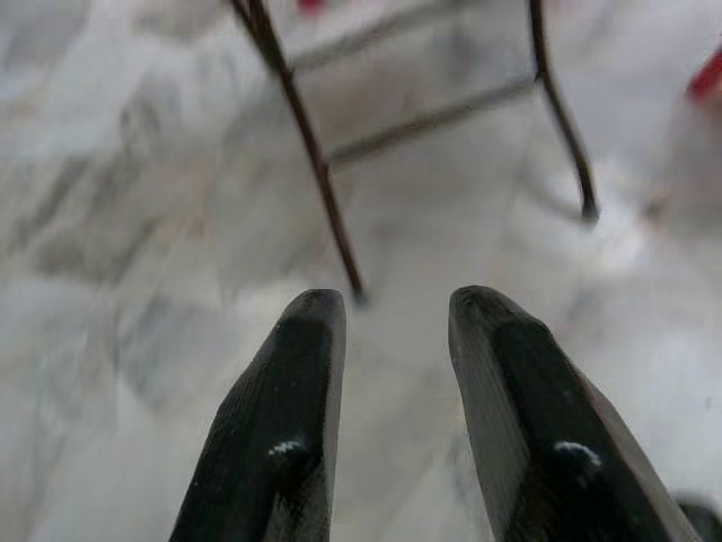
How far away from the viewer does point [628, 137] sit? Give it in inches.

approximately 33.5 in

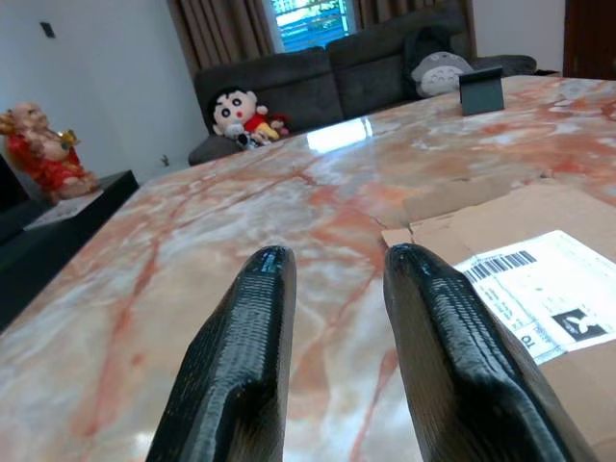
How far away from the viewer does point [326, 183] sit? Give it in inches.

approximately 22.0 in

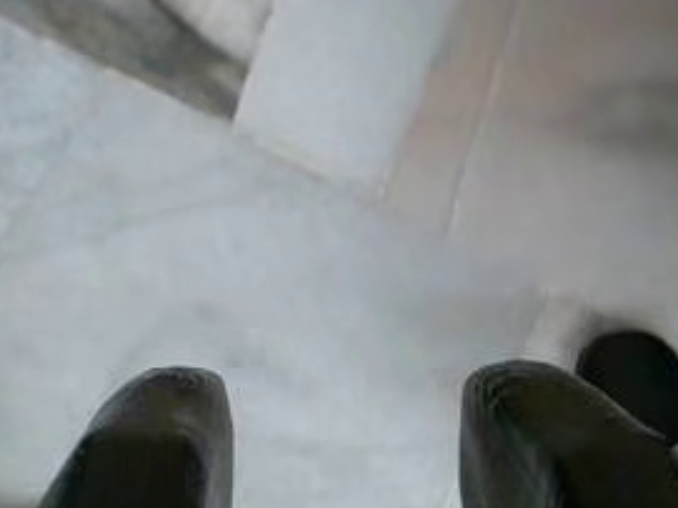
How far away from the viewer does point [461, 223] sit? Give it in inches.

approximately 25.7 in

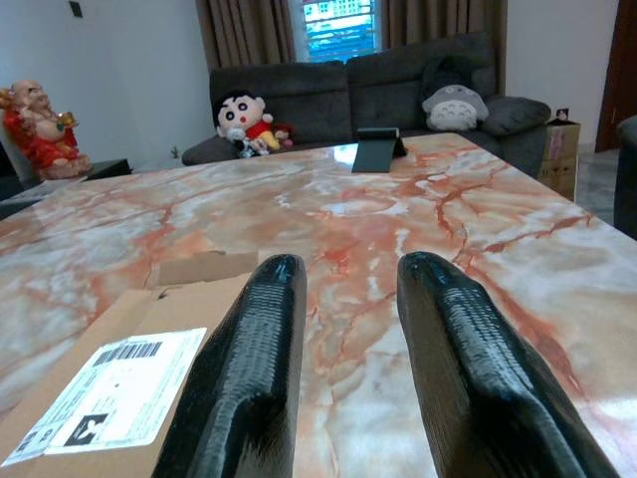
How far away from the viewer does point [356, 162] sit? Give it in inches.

approximately 27.7 in

